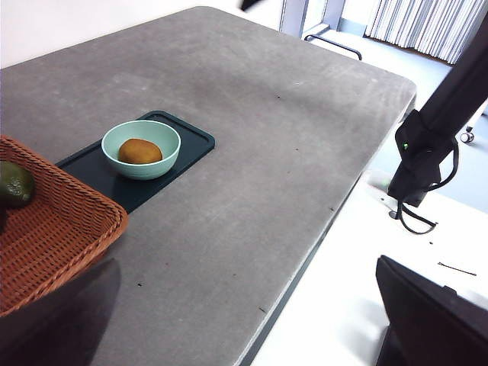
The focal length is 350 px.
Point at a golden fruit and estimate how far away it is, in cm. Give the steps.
Location: (140, 150)
Opposite edges: (119, 151), (161, 151)
Apparent size = 161 − 119 = 42 px
Actual size ≈ 6.6 cm
Distance from the camera = focal length × actual size ÷ apparent size = 350 × 6.6 ÷ 42 = 55.0 cm
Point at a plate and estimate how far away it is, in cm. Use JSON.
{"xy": [191, 146], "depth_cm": 65.0}
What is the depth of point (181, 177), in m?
0.59
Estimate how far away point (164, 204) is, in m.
0.54
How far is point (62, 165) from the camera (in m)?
0.57
